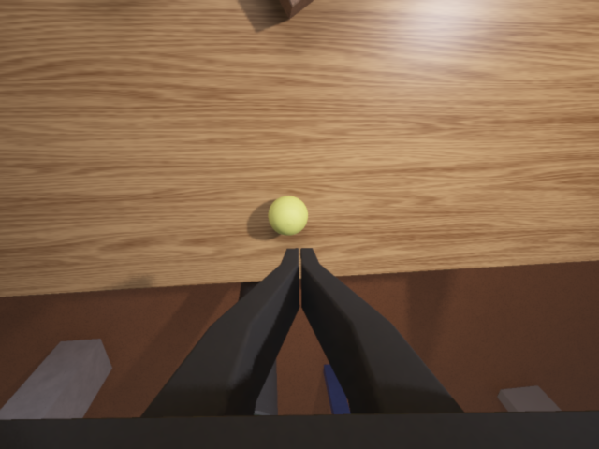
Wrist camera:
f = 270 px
Say which is nearer to the lens: the surface at x=82, y=343 or the ball located at x=287, y=215.
A: the ball located at x=287, y=215
B: the surface at x=82, y=343
=> A
Say which is nearer to the lens: the surface at x=436, y=150 or the surface at x=543, y=229.
A: the surface at x=436, y=150
B: the surface at x=543, y=229
=> A
Say which is nearer to the lens: the surface at x=558, y=376 or the surface at x=332, y=198.
A: the surface at x=332, y=198
B: the surface at x=558, y=376
=> A
Say which is nearer to the lens: the surface at x=267, y=75 or the surface at x=420, y=262.
A: the surface at x=420, y=262
B: the surface at x=267, y=75
=> B
How far are the surface at x=332, y=198 and the surface at x=267, y=75 from each other?
A: 3.2 cm
B: 13.3 cm
C: 6.5 cm
=> B
